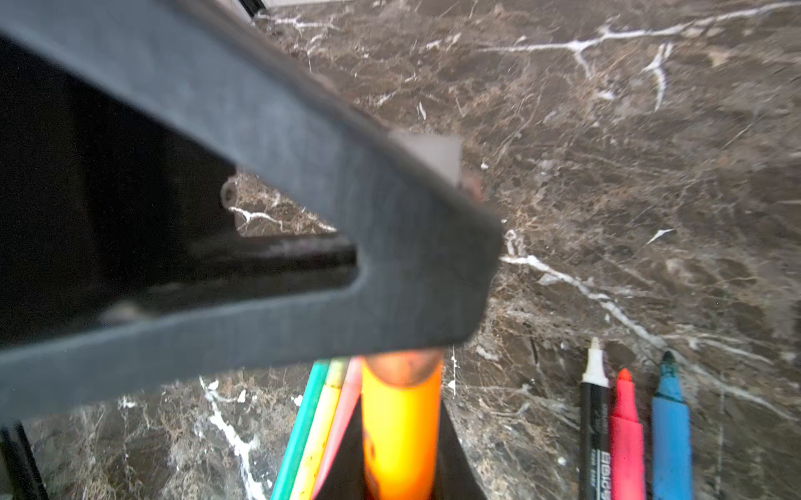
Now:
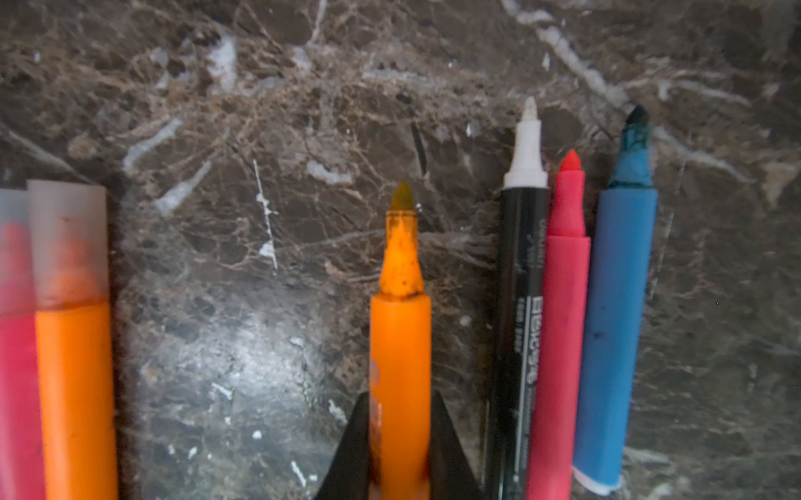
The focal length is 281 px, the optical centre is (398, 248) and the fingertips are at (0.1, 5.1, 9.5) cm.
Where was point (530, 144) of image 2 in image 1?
[595, 361]
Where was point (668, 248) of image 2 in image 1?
[724, 454]
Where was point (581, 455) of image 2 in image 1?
out of view
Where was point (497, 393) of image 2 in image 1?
out of view
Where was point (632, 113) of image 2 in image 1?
[665, 354]
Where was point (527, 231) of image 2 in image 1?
[595, 408]
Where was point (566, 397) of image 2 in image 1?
out of view
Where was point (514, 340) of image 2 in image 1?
[590, 477]
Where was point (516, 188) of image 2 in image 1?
[588, 383]
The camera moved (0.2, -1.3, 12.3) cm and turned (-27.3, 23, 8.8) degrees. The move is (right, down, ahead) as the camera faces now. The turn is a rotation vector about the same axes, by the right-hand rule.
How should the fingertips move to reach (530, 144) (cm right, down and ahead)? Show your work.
In image 1: (595, 361)
Lens distortion: small
With the camera's turn undone = (595, 361) rotated by (27.3, -23, -8.8) degrees = (454, 197)
Parallax in x = 454 - 530 = -76 px
Pixels from centre = 454 - 398 = 56 px
Depth = (focal length × move right - pixels from centre × move ahead) / parallax = (281 × 0.2 - 56 × 12.3) / (-76) = (56.2 - 688.8) / (-76) = -632.6 / (-76) = 8.3 cm
Right of the camera ≈ 3.9 cm
Down from the camera ≈ -2.9 cm
Offset = (right, down, depth) - fingertips = (3.9, -2.9, 8.3) - (0.1, 5.1, 9.5) = (3.8, -8.0, -1.2) cm
Would the fingertips close on that exact spot? no
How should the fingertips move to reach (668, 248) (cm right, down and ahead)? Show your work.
In image 1: (724, 454)
Lens distortion: small
With the camera's turn undone = (724, 454) rotated by (27.3, -23, -8.8) degrees = (522, 240)
Parallax in x = 522 - 668 = -146 px
Pixels from centre = 522 - 398 = 124 px
Depth = (focal length × move right - pixels from centre × move ahead) / parallax = (281 × 0.2 - 124 × 12.3) / (-146) = (56.2 - 1525.2) / (-146) = -1469 / (-146) = 10.1 cm
Right of the camera = (x - centre x) × depth / focal length = (668 - 398) × 10.1 / 281 = 9.7 cm
Down from the camera = (y - centre y) × depth / focal length = (248 - 248) × 10.1 / 281 = 0.0 cm
Offset = (right, down, depth) - fingertips = (9.7, 0.0, 10.1) - (0.1, 5.1, 9.5) = (9.6, -5.1, 0.6) cm
Would the fingertips close on that exact spot? no
